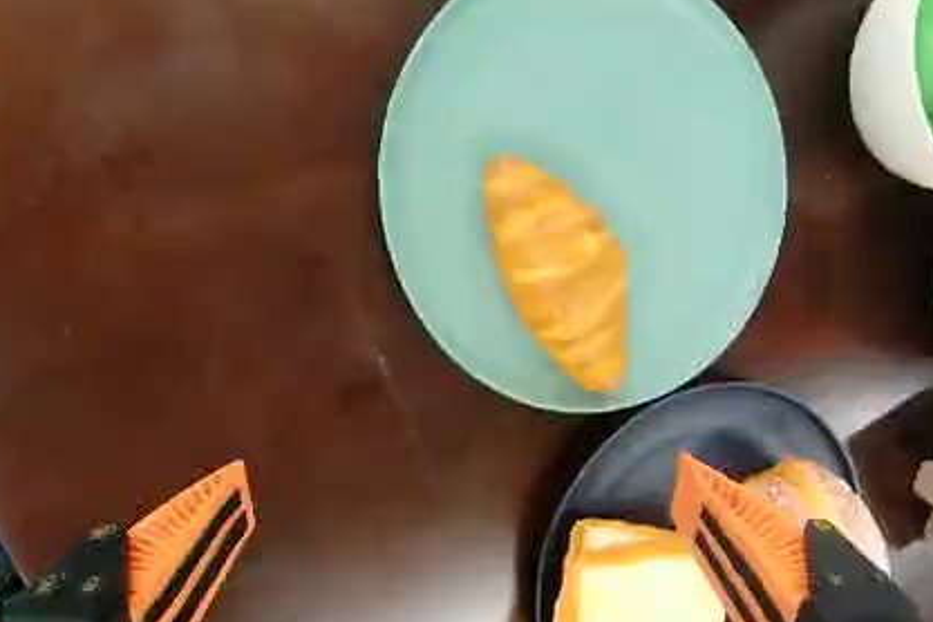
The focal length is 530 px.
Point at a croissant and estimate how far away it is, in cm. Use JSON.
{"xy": [558, 256], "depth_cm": 27.7}
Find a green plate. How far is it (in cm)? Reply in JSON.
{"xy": [587, 63], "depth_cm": 29.7}
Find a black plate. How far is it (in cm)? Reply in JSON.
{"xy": [741, 428], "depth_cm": 36.2}
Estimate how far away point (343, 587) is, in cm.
31.2
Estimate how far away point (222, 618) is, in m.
0.29
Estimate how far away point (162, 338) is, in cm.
27.1
